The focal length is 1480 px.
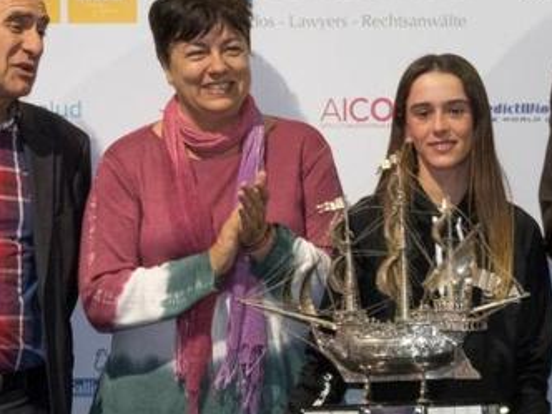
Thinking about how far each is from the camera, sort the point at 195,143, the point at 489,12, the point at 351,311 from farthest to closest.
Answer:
1. the point at 489,12
2. the point at 195,143
3. the point at 351,311

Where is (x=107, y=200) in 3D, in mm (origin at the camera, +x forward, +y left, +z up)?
(3379, 380, 15)

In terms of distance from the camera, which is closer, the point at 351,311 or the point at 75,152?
the point at 351,311

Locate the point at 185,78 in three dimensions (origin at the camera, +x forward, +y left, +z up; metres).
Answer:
(3.34, 0.20, 0.29)

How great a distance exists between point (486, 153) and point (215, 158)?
2.04ft

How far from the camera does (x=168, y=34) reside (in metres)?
3.35

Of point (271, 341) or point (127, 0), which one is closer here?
point (271, 341)

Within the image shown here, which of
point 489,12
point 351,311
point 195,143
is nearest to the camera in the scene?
point 351,311

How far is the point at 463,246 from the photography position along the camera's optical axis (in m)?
2.92

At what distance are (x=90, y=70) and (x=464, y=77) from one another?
4.90ft

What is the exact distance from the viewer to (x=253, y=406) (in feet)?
10.8

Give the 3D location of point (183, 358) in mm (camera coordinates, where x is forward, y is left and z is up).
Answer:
(3313, 204, -337)

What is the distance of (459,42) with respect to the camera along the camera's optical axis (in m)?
4.32

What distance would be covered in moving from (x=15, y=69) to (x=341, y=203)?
2.83 feet

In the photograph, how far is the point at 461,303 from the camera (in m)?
2.85

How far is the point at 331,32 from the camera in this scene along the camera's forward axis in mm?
4374

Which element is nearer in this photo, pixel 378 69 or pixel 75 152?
pixel 75 152

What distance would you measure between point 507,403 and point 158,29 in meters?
1.15

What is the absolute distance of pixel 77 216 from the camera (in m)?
3.53

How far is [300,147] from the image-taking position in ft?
11.2

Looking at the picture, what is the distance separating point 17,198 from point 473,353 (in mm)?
1093

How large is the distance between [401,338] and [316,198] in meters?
0.70

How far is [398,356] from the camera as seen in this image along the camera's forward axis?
9.10 ft
